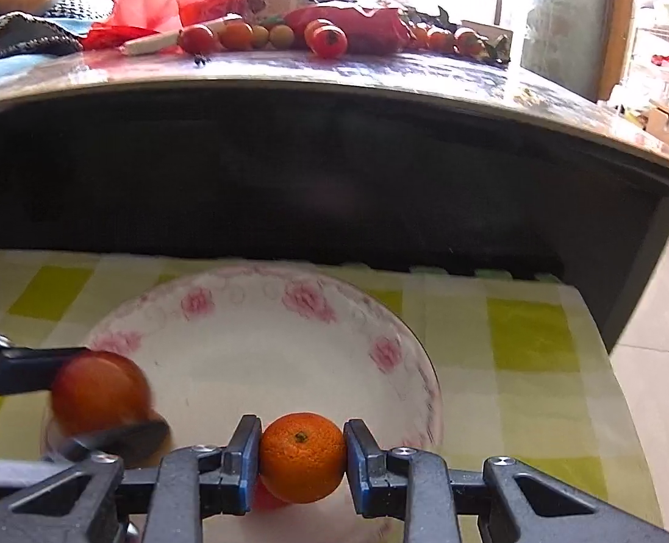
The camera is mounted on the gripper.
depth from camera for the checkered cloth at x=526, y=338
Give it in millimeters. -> 260
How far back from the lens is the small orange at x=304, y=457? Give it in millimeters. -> 121
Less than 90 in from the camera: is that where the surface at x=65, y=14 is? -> yep
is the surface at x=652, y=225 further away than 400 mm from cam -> nope
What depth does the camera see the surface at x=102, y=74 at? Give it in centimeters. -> 27.3
